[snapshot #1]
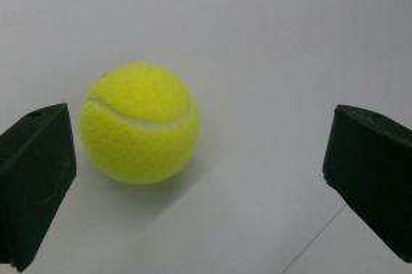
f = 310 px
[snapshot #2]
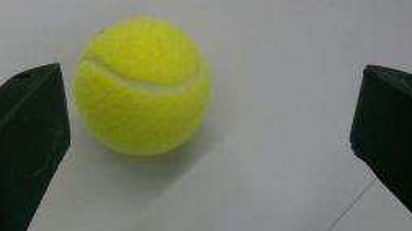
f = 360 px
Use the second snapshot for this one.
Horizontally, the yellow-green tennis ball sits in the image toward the left.
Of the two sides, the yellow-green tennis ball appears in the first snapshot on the left.
